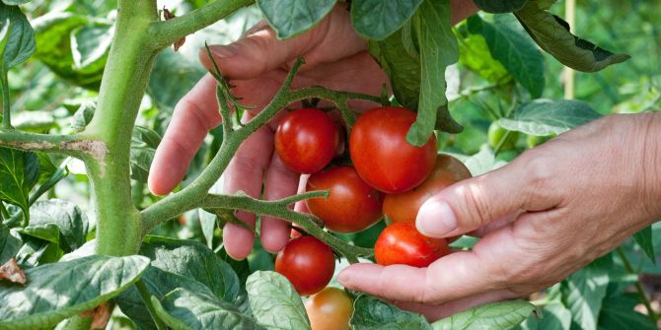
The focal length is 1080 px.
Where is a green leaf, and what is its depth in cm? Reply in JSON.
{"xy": [550, 116], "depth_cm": 68.4}
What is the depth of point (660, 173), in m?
0.513
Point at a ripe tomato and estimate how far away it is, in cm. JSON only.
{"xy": [390, 150], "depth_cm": 50.2}
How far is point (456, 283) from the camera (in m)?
0.497
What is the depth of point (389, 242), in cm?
50.9
